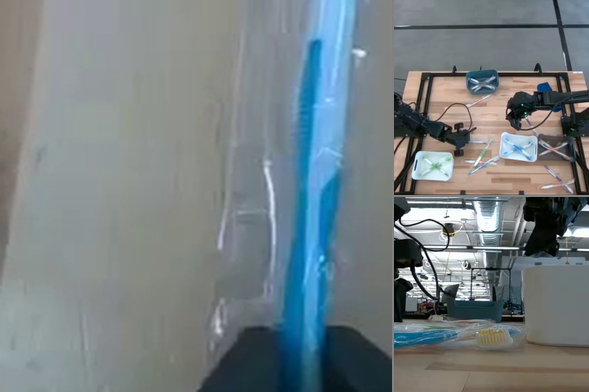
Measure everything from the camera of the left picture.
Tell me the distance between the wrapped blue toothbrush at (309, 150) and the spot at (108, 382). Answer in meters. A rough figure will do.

about 0.04 meters

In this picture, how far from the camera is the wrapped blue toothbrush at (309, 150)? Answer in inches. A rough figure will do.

about 4 inches

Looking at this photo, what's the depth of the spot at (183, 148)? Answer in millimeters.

about 107 millimeters

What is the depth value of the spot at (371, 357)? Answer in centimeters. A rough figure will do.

about 9 centimeters

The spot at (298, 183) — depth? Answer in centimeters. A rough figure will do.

about 10 centimeters

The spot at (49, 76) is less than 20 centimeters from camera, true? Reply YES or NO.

YES

